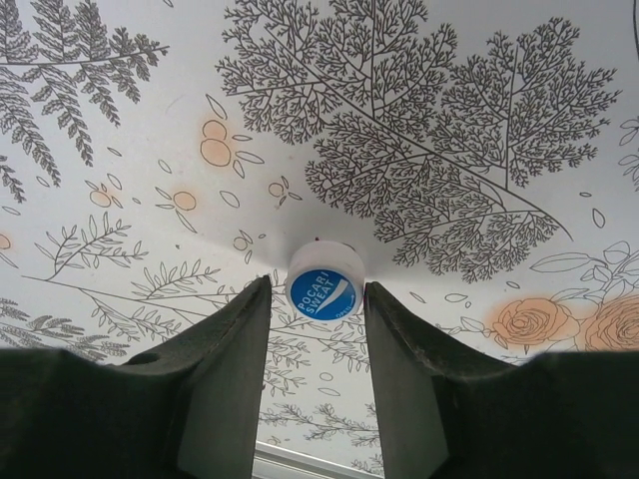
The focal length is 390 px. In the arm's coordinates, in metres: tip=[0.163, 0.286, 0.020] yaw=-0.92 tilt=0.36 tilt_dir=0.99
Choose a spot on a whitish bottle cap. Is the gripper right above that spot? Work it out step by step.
Whitish bottle cap: pixel (324, 281)
Where the gripper would land: (316, 288)
Error right in the picture ≈ 0.004 m
Error up in the picture ≈ 0.011 m
Picture right, in the arm's axes = (cos(yaw), sin(yaw)) = (cos(-0.92), sin(-0.92)) = (0.606, -0.796)
Picture up, in the arm's axes = (-sin(yaw), cos(yaw)) = (0.796, 0.606)
Move = error right × picture right + error up × picture up = 0.004 × (0.606, -0.796) + 0.011 × (0.796, 0.606) = (0.011, 0.003) m
Target = tip + move = (0.163, 0.286) + (0.011, 0.003) = (0.174, 0.289) m
Distance to move = √(0.011² + 0.003²) = 0.011 m
Lined up (within 0.02 m)? 0.011 < 0.02, so yes
